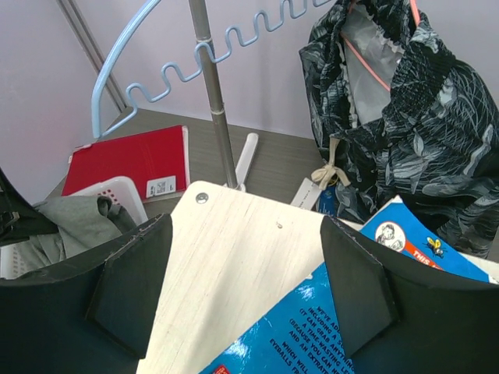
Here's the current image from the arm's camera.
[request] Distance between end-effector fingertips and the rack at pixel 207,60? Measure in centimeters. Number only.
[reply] 34.2
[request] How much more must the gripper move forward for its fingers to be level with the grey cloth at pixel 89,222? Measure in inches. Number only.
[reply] 6.8
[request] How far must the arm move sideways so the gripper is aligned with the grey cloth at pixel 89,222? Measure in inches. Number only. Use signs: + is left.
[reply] +9.6
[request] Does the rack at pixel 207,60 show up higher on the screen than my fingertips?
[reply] yes
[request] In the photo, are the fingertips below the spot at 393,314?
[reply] no
